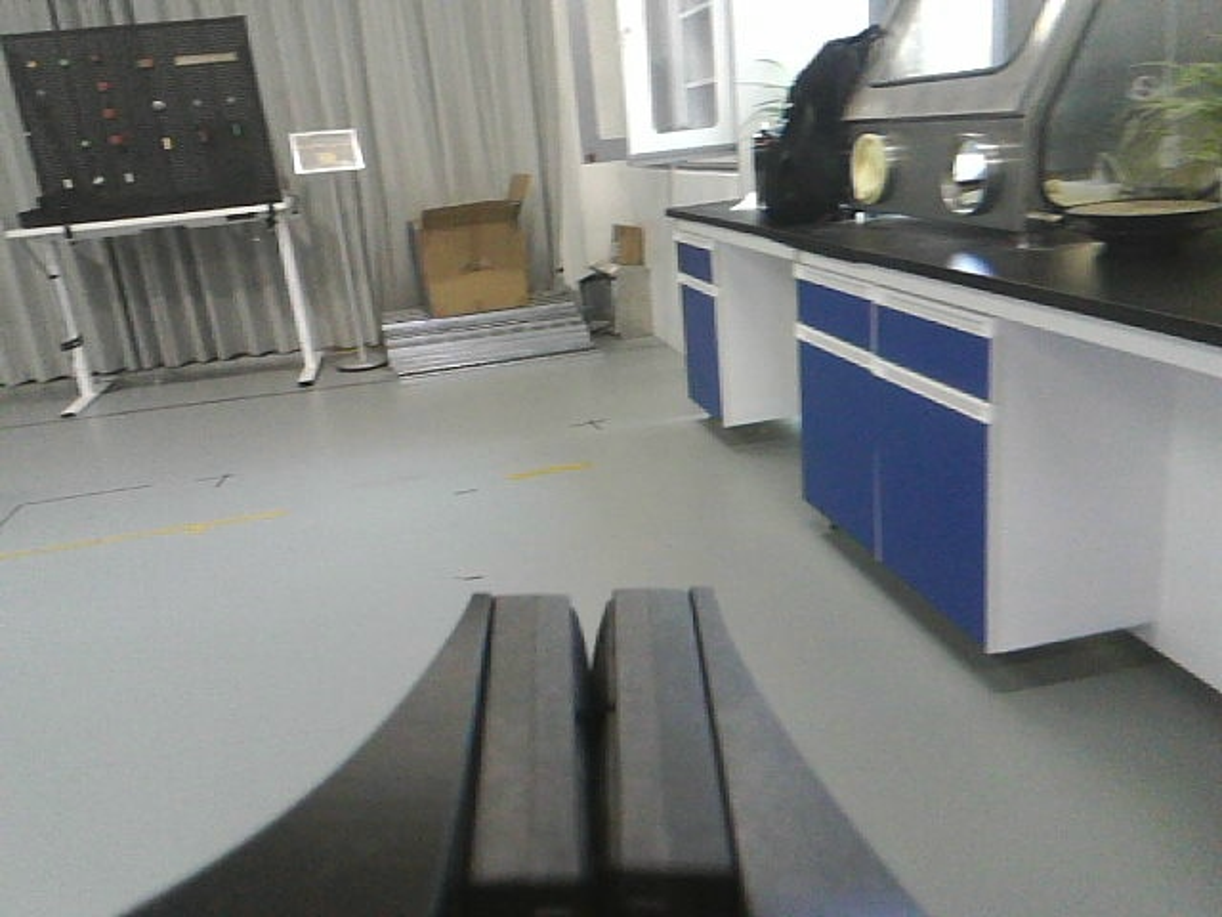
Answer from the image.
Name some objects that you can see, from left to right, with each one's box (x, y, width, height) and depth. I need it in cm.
1. black pegboard: [2, 17, 279, 208], 401.8 cm
2. cardboard box: [613, 224, 30, 42], 470.6 cm
3. blue white cabinet: [674, 233, 124, 193], 287.0 cm
4. black backpack: [762, 27, 120, 197], 226.5 cm
5. blue white cabinet: [796, 267, 197, 377], 184.5 cm
6. green potted plant: [1113, 61, 109, 136], 155.5 cm

